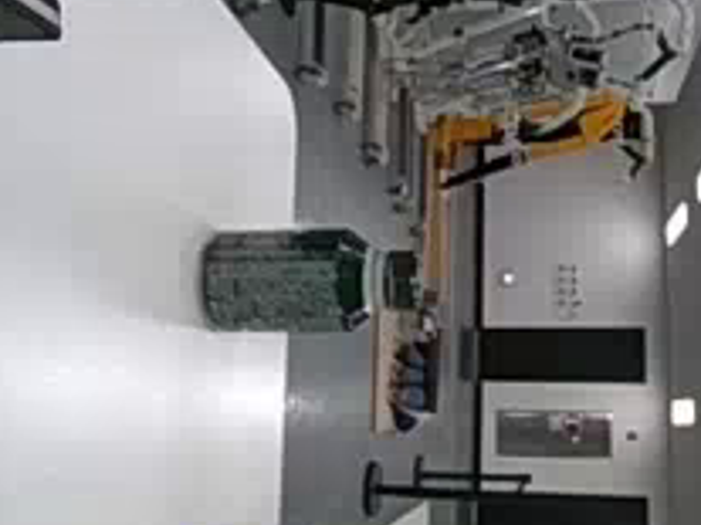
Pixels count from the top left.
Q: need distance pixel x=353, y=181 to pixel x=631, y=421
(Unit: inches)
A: 283.4 inches.
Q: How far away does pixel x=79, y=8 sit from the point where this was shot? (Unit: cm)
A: 35.8 centimeters.
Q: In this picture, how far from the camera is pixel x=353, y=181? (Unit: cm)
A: 419.4 centimeters.
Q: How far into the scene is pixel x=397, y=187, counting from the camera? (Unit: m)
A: 5.179 meters.
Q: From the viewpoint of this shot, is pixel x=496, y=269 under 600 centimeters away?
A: Nope.
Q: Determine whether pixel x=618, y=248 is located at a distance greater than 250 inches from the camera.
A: Yep.
